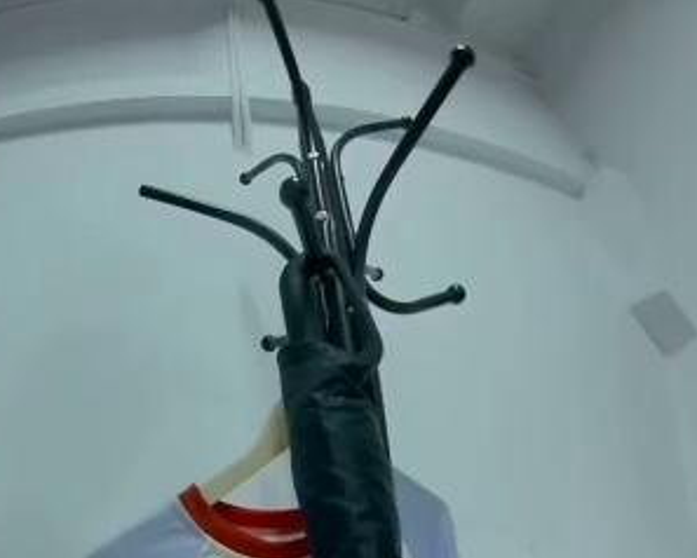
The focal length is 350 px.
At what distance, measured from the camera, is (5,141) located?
0.782 metres

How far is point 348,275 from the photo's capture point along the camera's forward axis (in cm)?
29.0

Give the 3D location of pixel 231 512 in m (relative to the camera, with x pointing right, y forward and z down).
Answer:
(-0.091, 0.231, 0.185)

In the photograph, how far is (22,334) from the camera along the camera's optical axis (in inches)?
19.59

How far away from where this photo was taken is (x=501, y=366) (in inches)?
31.44

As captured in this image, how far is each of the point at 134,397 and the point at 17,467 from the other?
243mm

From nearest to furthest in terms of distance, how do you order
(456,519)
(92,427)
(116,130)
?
(92,427) < (456,519) < (116,130)

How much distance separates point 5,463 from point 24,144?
89.4cm

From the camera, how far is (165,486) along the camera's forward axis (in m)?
0.437

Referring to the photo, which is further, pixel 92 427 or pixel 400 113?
pixel 400 113

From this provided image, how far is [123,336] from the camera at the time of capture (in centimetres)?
56.0

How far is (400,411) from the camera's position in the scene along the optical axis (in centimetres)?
64.6

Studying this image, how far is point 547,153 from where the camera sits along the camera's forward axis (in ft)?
4.716

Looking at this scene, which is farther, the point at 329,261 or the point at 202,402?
the point at 202,402

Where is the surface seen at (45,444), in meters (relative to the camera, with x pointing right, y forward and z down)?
(-0.494, 0.403, 0.238)

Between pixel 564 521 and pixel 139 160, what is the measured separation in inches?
52.01

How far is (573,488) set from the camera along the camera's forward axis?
2.261ft

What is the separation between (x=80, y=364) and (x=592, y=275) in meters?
1.478

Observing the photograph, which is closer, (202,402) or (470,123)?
(202,402)

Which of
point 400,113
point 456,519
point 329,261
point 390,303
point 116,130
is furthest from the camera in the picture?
point 400,113

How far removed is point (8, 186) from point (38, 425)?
66.6 cm

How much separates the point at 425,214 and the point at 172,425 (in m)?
0.819

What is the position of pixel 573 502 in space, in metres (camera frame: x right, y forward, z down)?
(0.552, 0.668, 0.462)
